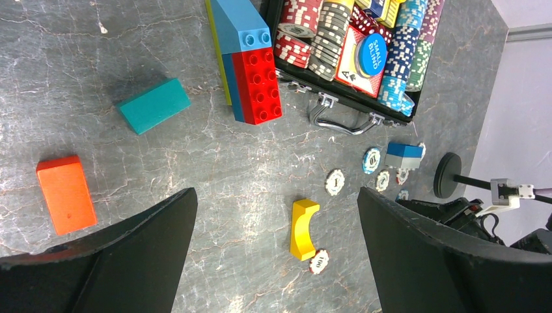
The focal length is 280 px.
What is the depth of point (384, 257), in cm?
11.1
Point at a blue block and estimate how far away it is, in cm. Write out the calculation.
Pixel: (242, 29)
Edges: (215, 28), (263, 19)
Size in the image = sqrt((263 - 215)^2 + (28 - 19)^2) = 49 px
True size: about 4.4 cm
Distance = focal length * true size / size in the image = 280 * 4.4 / 49 = 25.1 cm
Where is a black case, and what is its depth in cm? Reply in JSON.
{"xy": [355, 99], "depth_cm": 36.4}
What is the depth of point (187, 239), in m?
0.13
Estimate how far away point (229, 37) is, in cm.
24.0
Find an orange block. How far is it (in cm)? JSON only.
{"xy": [60, 173], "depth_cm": 19.3}
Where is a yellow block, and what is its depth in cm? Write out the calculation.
Pixel: (305, 208)
Edges: (301, 260), (306, 200)
Size in the image = sqrt((306 - 301)^2 + (260 - 200)^2) = 60 px
True size: about 8.1 cm
Distance = focal length * true size / size in the image = 280 * 8.1 / 60 = 37.8 cm
